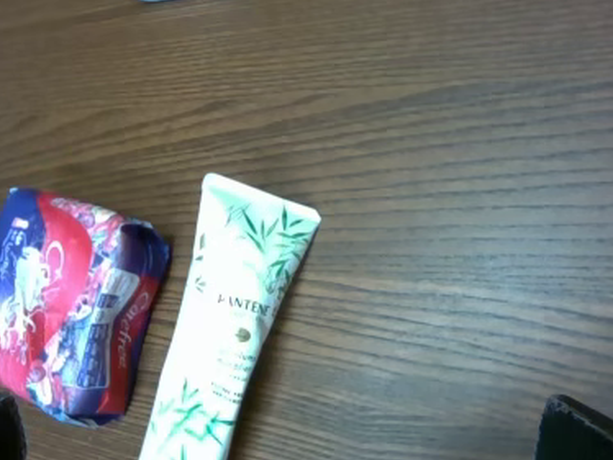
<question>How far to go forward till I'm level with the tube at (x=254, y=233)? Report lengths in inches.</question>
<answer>About 8.0in</answer>
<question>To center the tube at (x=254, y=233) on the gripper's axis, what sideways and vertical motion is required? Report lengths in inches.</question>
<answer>Left by 0.6in, down by 2.3in</answer>
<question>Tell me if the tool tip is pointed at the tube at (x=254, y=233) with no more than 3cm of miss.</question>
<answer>No</answer>
